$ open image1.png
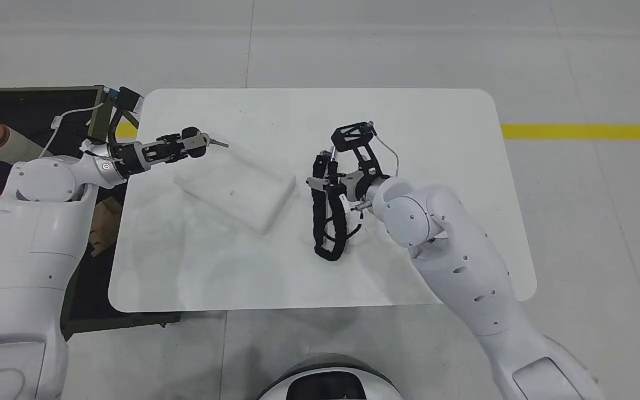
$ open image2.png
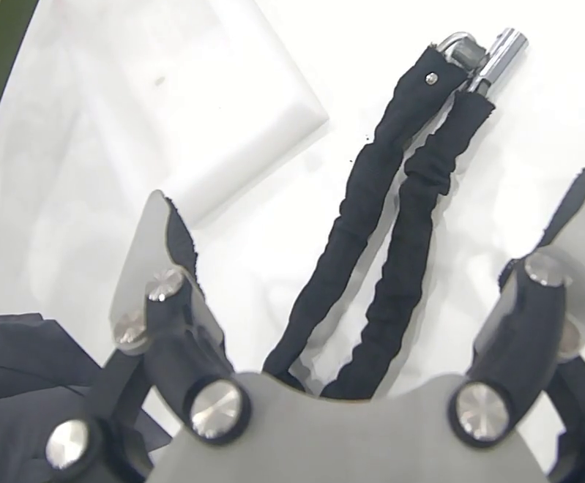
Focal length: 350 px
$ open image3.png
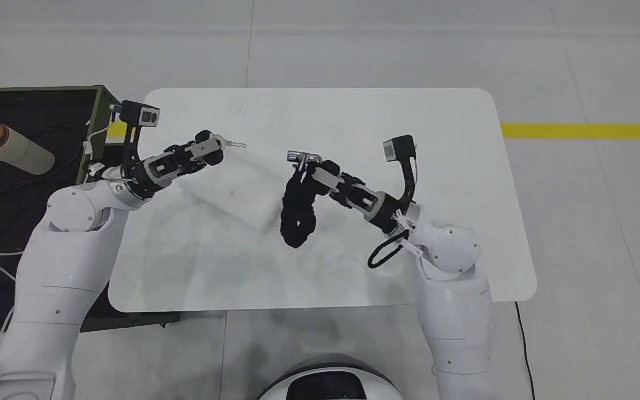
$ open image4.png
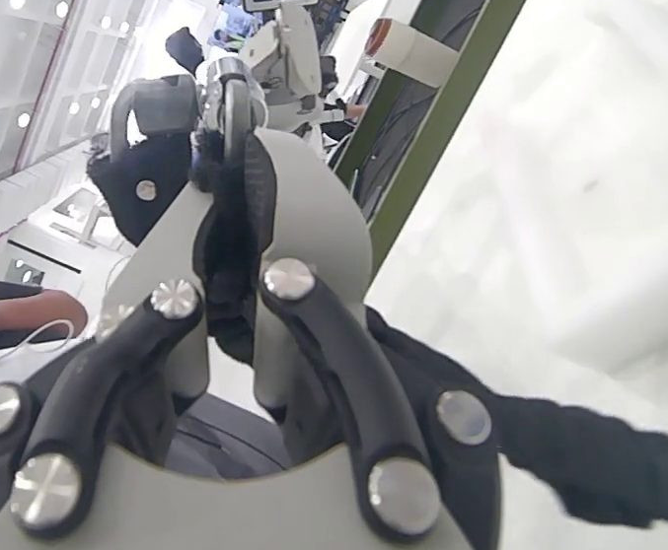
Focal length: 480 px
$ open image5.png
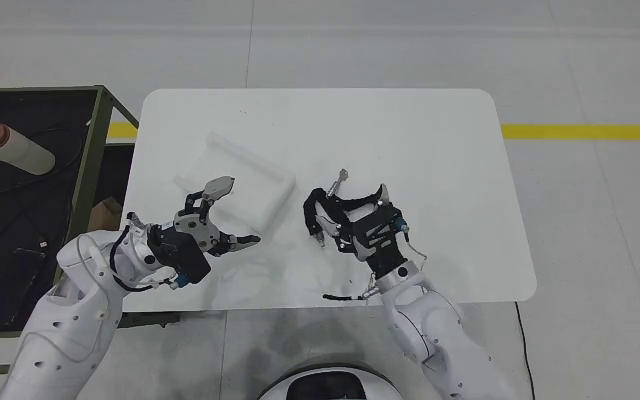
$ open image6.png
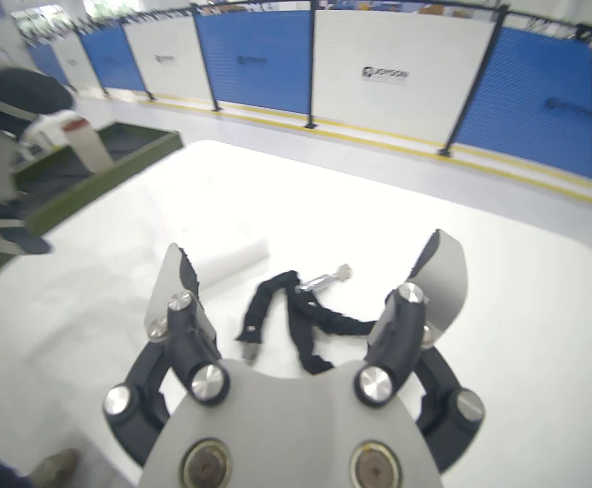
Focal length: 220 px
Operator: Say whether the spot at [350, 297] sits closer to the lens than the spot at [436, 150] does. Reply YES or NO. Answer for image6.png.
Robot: YES
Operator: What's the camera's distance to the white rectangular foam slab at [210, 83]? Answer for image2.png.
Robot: 11.2 inches
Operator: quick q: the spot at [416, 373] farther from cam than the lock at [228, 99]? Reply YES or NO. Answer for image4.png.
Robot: NO
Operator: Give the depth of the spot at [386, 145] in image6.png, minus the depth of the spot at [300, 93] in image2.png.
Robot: 82.1 inches
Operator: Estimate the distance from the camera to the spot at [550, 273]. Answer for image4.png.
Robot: 13.6 inches
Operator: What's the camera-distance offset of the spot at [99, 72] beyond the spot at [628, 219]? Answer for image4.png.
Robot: 235.8 inches
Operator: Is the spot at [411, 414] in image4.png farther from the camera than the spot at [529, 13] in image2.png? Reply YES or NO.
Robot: NO
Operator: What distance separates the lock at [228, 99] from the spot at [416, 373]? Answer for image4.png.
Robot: 3.0 inches
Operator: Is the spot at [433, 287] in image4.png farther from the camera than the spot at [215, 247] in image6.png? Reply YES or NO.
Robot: YES
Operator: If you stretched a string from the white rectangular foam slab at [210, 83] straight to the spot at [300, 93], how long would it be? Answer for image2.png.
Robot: 3.8 inches
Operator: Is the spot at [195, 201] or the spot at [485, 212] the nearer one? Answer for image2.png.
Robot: the spot at [485, 212]
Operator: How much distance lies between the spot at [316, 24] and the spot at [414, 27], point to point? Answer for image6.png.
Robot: 34.9 inches
